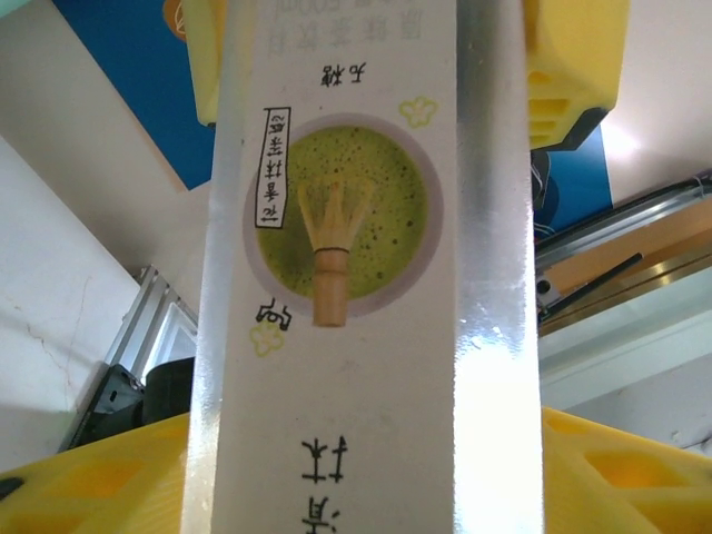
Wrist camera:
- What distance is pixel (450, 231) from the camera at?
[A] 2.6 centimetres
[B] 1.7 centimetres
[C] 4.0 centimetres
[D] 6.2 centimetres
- D
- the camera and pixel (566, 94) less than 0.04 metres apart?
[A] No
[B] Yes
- A
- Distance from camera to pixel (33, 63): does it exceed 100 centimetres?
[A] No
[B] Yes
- A
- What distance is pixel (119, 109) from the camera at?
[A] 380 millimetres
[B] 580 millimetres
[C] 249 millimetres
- B
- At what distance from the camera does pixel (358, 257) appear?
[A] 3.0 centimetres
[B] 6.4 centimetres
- B
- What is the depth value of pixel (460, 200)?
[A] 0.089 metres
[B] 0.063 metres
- B
